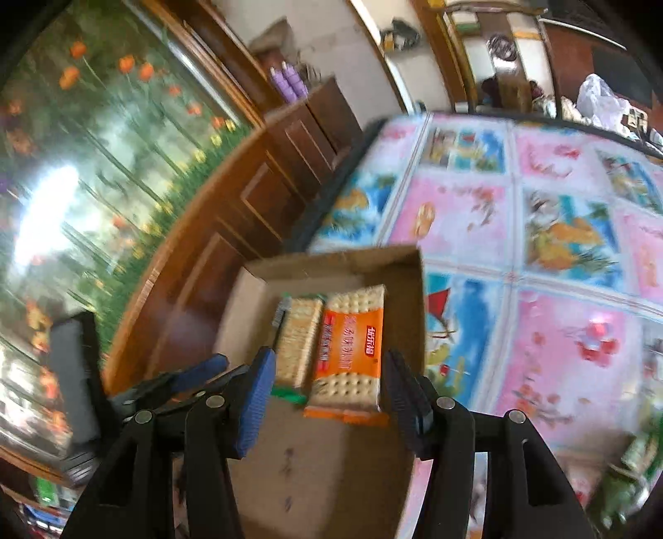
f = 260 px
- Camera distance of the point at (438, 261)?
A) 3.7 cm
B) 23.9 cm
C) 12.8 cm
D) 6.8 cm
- B
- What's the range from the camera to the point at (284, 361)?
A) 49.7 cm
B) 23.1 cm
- B
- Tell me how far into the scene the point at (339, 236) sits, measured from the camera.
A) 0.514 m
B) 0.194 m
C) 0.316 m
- C
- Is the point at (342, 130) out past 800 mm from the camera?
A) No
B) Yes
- B
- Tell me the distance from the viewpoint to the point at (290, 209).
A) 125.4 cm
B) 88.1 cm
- A
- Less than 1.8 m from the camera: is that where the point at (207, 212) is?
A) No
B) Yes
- B
